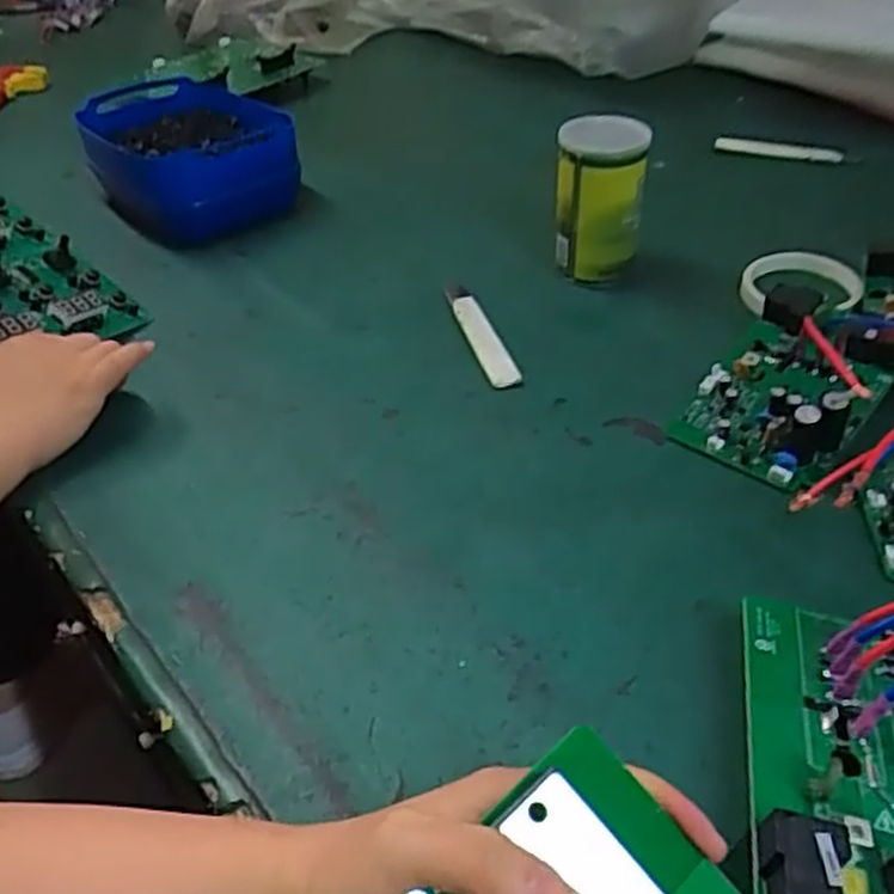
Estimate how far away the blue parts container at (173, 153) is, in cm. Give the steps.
Endpoints: (85, 156), (299, 157)
True size ~ 20.3 cm
Size in the image = sqrt((299 - 85)**2 + (157 - 156)**2) = 214 px
Focal length ~ 890 px
Depth = focal length * true size / size in the image = 890 * 20.3 / 214 = 84.4 cm
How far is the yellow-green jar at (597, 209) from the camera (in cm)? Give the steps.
Endpoints: (603, 114), (597, 283)
True size ~ 13.1 cm
Size in the image = sqrt((603 - 597)**2 + (283 - 114)**2) = 169 px
Depth = focal length * true size / size in the image = 890 * 13.1 / 169 = 69.0 cm
